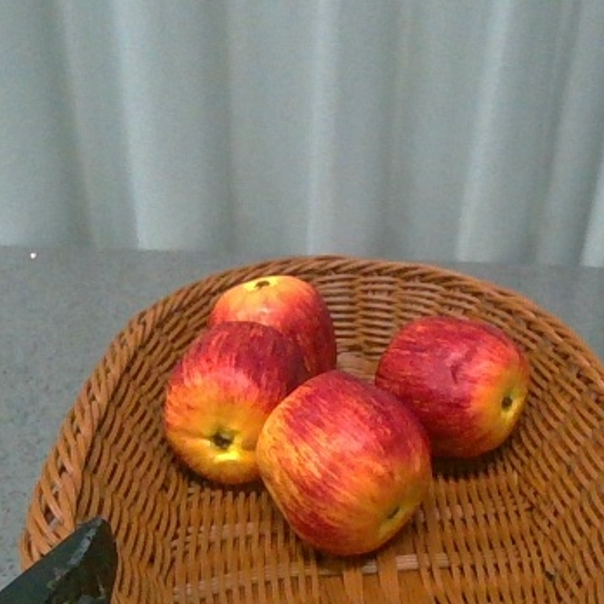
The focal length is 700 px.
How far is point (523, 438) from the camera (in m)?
0.35
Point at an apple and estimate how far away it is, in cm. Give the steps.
Pixel: (342, 452)
Endpoints: (282, 401), (405, 524)
Apparent size = √((405 - 282)² + (524 - 401)²) = 174 px
True size ≈ 6.9 cm
Depth = focal length · true size / apparent size = 700 · 6.9 / 174 = 27.8 cm
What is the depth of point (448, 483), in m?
0.34
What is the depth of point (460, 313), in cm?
42.1
